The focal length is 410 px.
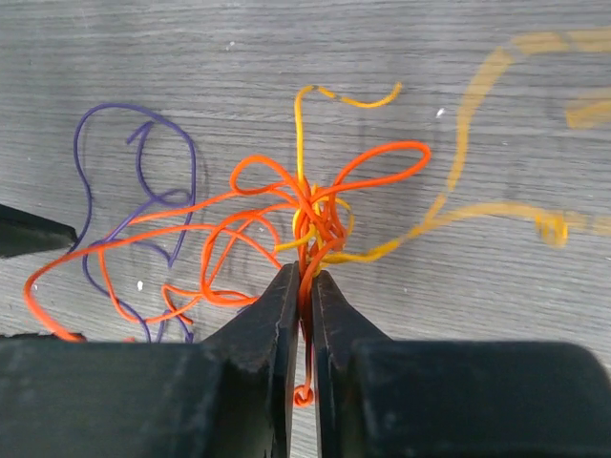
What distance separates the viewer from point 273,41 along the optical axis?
0.564ft

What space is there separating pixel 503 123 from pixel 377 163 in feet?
0.159

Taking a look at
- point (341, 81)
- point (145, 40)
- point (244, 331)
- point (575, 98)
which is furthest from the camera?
point (145, 40)

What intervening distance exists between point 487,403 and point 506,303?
14.8 cm

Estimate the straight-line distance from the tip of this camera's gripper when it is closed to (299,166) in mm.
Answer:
47

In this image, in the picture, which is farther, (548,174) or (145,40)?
(145,40)

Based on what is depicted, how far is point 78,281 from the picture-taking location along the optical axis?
240 millimetres

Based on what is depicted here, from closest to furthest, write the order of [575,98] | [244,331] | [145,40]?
[244,331] → [575,98] → [145,40]

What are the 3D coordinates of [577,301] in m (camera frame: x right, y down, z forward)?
(0.103, 0.027, 0.153)

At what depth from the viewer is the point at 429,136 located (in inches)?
6.27

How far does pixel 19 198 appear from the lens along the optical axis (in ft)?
0.795

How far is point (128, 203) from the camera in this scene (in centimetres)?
21.6

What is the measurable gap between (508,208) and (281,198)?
9.3 centimetres

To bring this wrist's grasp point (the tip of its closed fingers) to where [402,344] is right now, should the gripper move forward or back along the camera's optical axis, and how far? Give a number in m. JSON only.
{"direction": "back", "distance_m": 0.115}

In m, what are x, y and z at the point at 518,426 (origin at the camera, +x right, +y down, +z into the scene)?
(0.016, 0.015, 0.030)

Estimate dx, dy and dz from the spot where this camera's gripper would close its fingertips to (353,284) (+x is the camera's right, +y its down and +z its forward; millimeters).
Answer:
(22, 7, 33)

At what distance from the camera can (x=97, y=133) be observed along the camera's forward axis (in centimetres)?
21.3

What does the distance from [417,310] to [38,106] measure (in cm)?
22.1

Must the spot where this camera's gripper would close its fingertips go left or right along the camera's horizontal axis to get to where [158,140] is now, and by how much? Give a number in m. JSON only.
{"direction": "left", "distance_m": 0.071}

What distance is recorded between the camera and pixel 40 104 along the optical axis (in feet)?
0.728

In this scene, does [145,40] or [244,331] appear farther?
[145,40]

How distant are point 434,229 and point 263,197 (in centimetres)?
7.6

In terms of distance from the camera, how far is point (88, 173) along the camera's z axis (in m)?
0.220

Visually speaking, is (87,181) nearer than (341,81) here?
No

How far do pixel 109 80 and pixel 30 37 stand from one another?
0.179 feet

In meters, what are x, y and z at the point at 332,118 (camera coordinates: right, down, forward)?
(0.011, -0.045, 0.170)

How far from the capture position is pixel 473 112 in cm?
15.2
